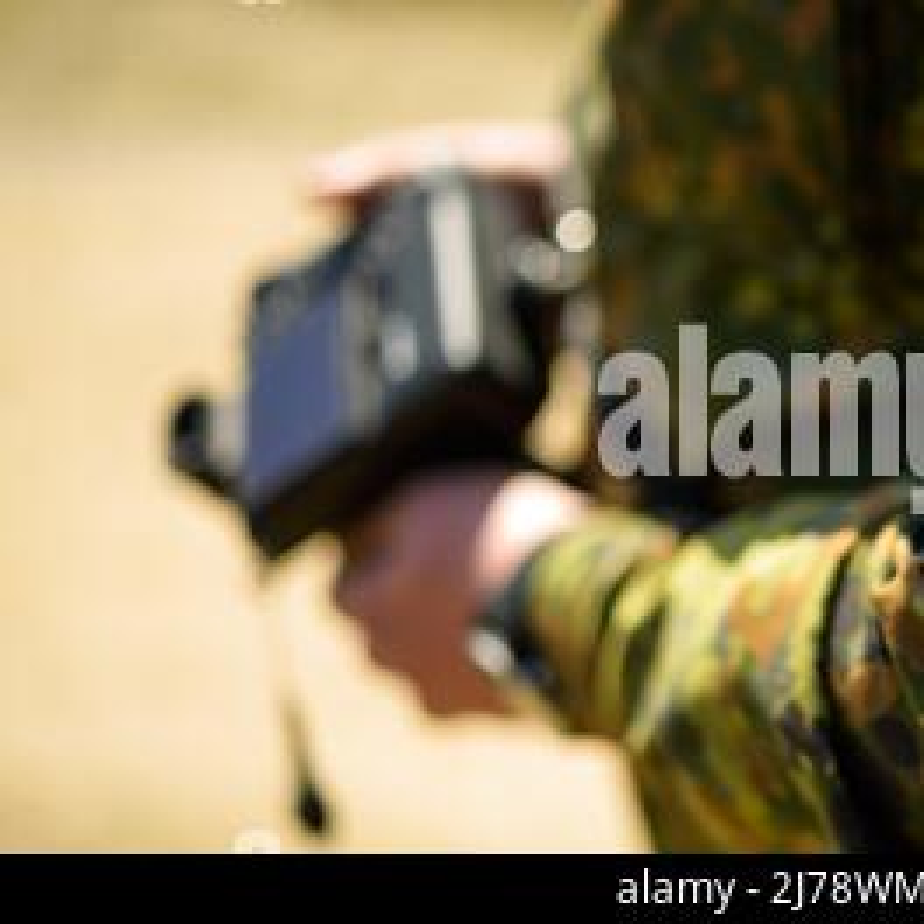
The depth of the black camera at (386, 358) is 1.143 metres.
